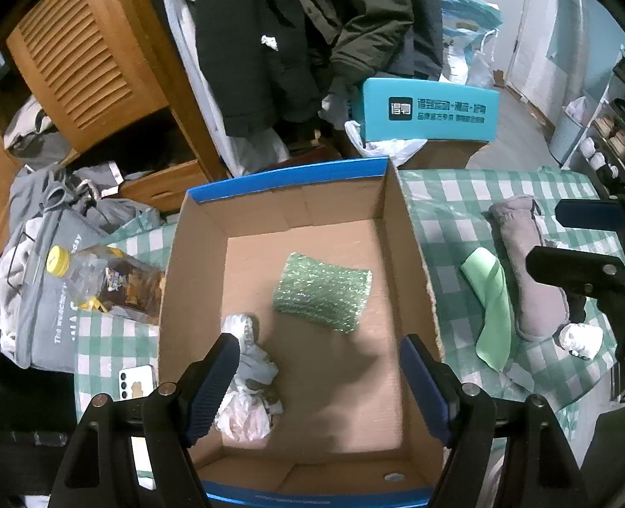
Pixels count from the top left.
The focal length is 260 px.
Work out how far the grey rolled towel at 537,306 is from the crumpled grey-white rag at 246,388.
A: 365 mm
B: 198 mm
A: 365 mm
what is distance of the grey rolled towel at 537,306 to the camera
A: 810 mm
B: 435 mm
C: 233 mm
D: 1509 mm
C: 233 mm
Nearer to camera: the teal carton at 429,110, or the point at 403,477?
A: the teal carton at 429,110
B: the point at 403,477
B: the point at 403,477
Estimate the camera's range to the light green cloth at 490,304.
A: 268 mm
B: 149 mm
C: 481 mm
A: 268 mm
